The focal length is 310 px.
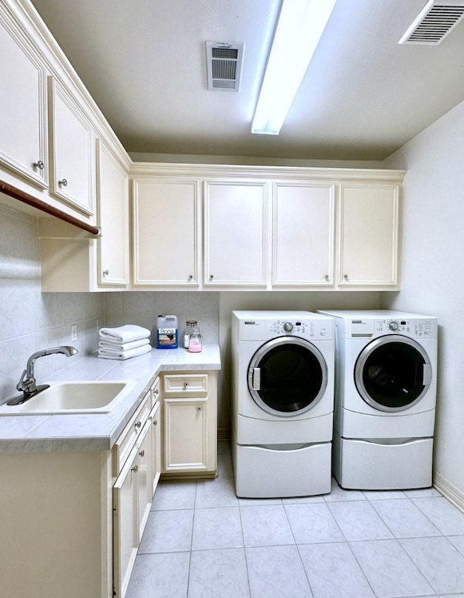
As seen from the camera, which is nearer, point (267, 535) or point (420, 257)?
point (267, 535)

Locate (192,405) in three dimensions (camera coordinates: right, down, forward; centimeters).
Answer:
(-28, 75, 211)

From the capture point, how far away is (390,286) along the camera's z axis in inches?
100.0

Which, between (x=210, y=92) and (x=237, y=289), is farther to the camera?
(x=237, y=289)

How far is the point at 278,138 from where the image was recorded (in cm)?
245

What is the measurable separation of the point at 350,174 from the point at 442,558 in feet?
8.27

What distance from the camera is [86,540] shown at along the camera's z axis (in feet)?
3.47

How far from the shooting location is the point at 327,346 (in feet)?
6.71

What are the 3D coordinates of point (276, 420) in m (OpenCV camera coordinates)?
(0.30, 0.81, 2.02)

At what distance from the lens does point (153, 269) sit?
239 cm

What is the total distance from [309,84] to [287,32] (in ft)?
1.45

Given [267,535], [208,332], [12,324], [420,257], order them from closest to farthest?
[12,324] → [267,535] → [420,257] → [208,332]

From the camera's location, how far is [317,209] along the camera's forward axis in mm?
2453

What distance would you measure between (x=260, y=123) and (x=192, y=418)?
6.90 feet

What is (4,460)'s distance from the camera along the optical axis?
1.05 m

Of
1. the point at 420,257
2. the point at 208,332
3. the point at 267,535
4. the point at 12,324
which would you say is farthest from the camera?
the point at 208,332

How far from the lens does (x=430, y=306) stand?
2.23 metres

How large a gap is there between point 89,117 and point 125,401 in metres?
1.44

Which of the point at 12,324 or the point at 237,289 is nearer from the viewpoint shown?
the point at 12,324

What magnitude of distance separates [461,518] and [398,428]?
1.91 feet

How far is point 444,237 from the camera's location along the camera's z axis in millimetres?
2098

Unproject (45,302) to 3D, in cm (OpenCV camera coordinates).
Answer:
(-105, 2, 173)

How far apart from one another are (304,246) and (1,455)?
219 centimetres
